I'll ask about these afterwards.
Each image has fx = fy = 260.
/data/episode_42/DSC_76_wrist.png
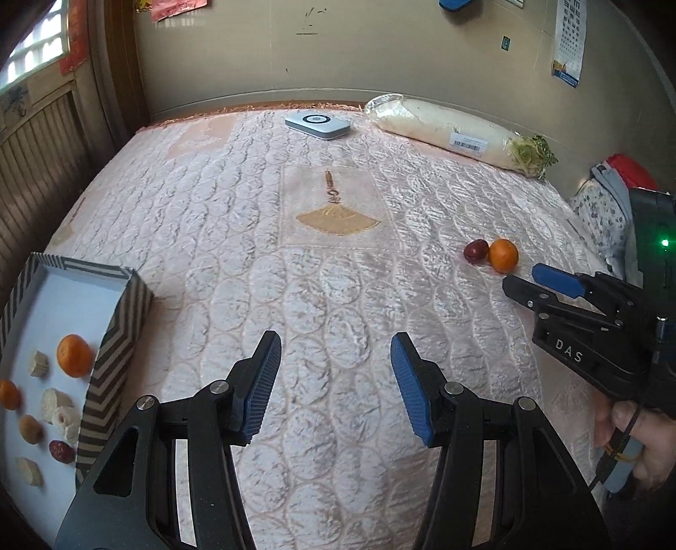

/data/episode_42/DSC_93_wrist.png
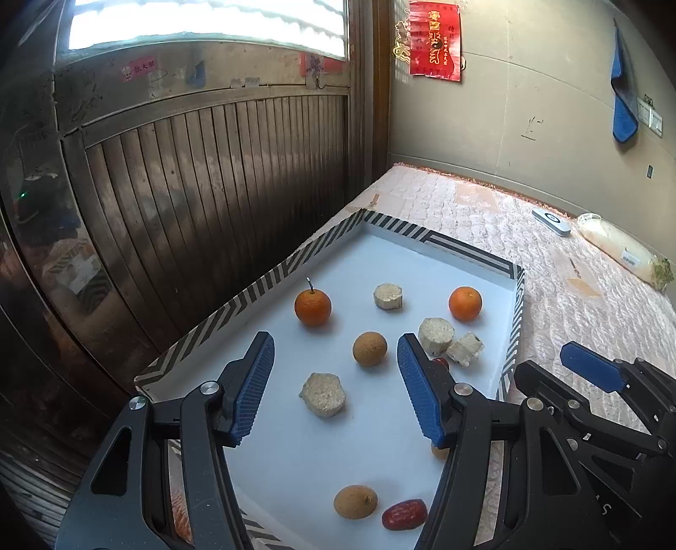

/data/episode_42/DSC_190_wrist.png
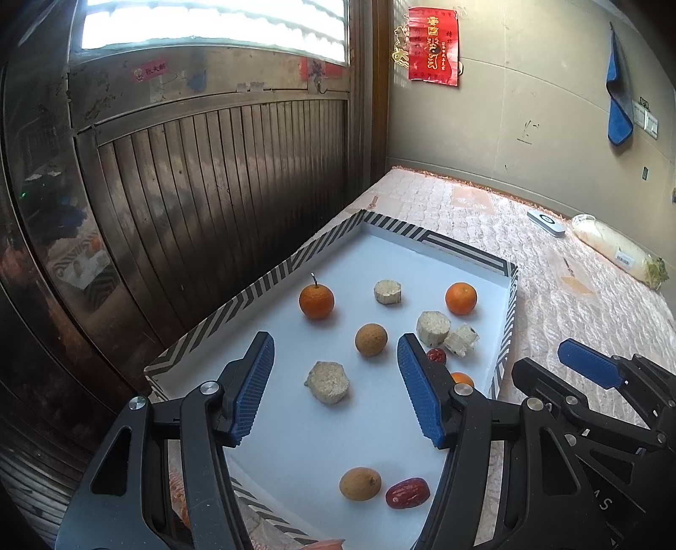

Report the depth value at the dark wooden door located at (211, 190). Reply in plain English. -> Somewhere near 0.309 m.
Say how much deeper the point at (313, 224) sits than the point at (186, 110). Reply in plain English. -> Depth difference is 0.393 m.
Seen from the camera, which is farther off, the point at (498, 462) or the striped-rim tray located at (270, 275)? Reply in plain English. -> The striped-rim tray located at (270, 275).
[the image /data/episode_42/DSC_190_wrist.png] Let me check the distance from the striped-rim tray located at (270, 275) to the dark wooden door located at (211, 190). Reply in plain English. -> About 0.166 m, straight-line.
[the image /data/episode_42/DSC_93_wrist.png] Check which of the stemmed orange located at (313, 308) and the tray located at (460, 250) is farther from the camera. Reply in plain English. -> the tray
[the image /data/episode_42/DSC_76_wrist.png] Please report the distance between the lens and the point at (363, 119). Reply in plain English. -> Depth: 0.390 m.
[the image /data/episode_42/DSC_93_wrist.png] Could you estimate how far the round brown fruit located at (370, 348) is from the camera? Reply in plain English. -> 0.189 m or so.
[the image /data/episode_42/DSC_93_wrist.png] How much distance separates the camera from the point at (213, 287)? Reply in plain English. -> Its depth is about 0.357 m.
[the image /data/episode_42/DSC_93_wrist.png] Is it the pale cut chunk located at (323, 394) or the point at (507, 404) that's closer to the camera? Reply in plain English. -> Should be the point at (507, 404).
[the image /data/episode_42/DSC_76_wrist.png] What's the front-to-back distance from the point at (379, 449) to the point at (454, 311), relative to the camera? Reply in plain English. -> Something like 0.059 m.
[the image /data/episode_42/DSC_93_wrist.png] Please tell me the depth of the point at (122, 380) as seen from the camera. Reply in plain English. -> Roughly 0.215 m.
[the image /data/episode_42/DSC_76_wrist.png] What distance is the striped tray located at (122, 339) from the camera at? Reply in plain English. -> 0.132 m from the camera.
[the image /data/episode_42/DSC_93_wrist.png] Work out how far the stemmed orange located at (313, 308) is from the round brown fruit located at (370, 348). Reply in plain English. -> Roughly 0.059 m.
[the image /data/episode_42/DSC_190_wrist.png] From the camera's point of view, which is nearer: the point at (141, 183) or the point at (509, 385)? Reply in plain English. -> It's the point at (509, 385).
